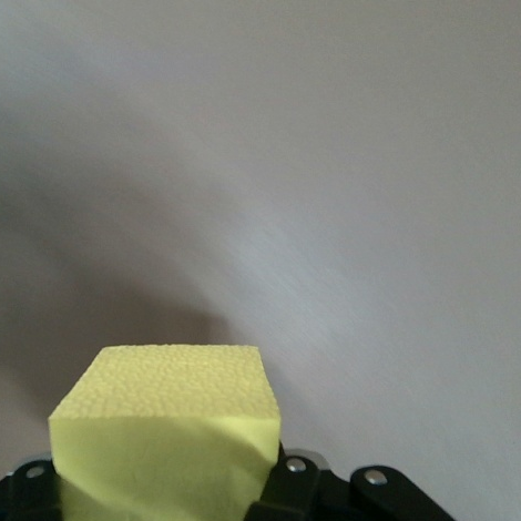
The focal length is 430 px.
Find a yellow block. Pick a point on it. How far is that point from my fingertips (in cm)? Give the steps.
Where the fingertips would meet: at (177, 424), depth ≈ 16.4 cm
Yellow block: at (164, 435), depth ≈ 10.2 cm
Forward = object depth − fingertip depth = 10.2 − 16.4 = -6.2 cm
Right of the fingertips ≈ 0.1 cm
Down from the fingertips ≈ -2.0 cm
Distance = √(forward² + right² + down²) = √((-6.2)² + 0.1² + (-2.0)²) = 6.5 cm
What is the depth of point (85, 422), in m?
0.10
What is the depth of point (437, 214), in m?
0.20
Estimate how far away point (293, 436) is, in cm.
20.0
